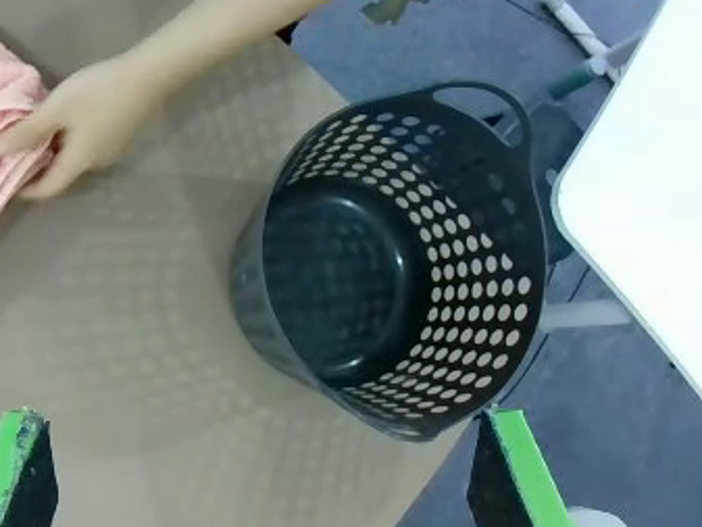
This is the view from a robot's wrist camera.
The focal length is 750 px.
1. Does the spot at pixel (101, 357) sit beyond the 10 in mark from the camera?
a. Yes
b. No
a
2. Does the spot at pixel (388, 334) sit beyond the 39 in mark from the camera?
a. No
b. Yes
a
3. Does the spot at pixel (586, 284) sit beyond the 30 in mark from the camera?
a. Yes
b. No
a
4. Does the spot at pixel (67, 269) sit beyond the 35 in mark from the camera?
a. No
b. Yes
a
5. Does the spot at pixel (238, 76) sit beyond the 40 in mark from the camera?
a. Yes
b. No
b
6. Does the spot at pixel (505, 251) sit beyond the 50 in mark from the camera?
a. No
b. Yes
a
